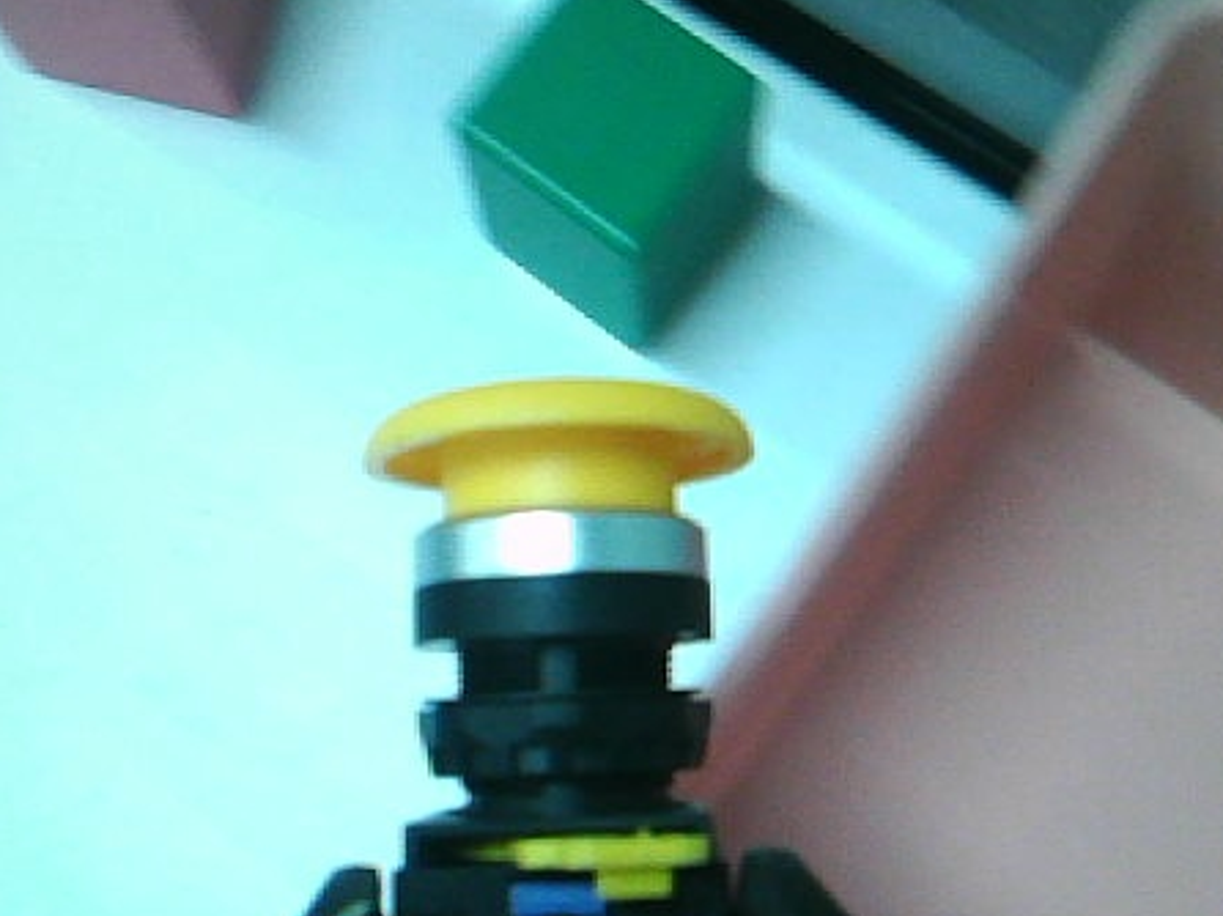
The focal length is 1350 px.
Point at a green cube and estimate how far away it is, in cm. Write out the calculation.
Location: (607, 133)
Edges: (497, 66), (727, 238)
Apparent span = sqrt((727 - 497)^2 + (238 - 66)^2) = 287 px
True span: about 6.6 cm
Depth = focal length * true span / apparent span = 1350 * 6.6 / 287 = 31.0 cm
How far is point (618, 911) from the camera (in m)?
0.104
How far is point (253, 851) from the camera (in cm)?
30.9
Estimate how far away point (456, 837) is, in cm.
10.8
